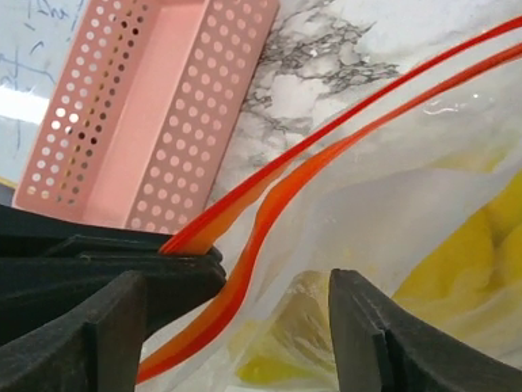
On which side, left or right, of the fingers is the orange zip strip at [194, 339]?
left
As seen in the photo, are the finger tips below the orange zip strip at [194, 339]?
no
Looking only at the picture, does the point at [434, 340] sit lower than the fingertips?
yes
